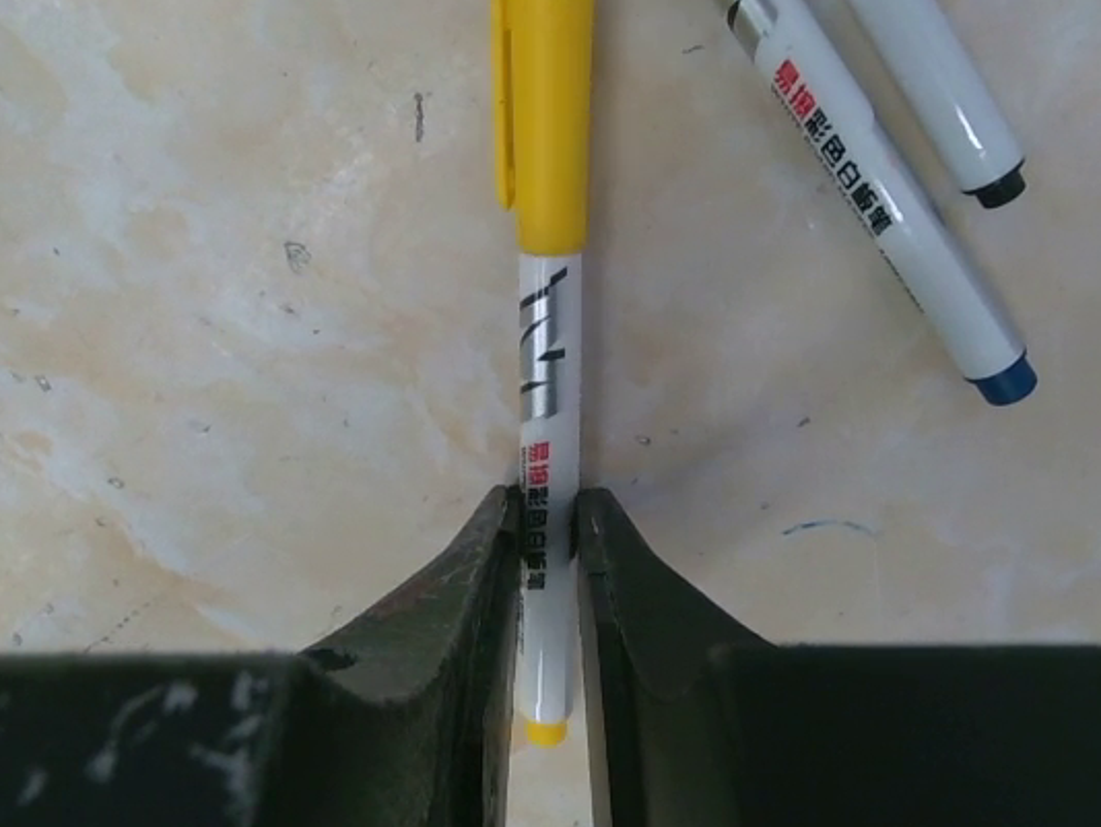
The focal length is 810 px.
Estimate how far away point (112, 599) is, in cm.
16.2
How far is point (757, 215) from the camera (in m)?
0.132
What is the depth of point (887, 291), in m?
0.136
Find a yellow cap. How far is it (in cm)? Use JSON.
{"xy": [543, 5], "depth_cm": 11.0}
